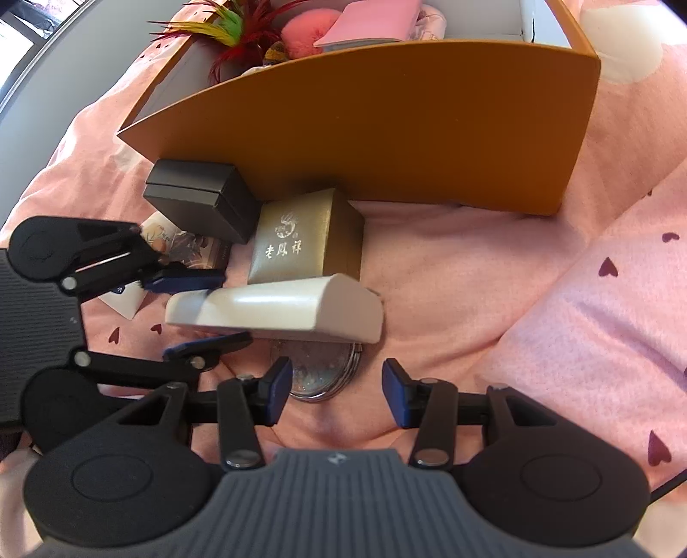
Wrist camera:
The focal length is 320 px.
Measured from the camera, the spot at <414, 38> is 184 millimeters away.
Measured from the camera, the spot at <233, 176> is 209 millimeters away.
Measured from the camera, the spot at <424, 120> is 127 millimeters away.
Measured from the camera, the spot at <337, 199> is 187 millimeters away.
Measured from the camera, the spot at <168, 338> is 223 millimeters away.
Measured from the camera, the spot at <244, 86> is 128 millimeters away.
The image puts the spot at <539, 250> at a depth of 157 millimeters.
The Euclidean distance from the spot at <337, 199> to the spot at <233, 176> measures 81 millimeters.
